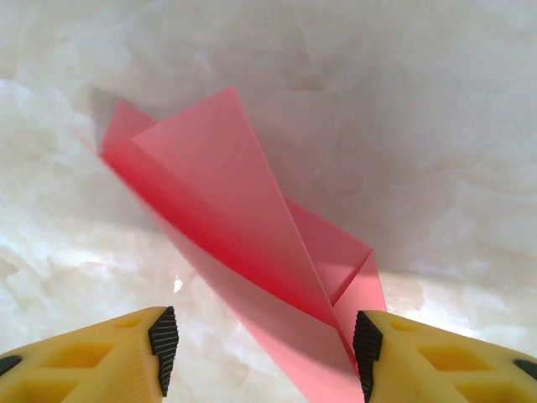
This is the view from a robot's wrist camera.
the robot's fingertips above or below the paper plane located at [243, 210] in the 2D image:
below
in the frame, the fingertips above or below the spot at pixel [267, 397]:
above
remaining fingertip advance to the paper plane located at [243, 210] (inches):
1.2
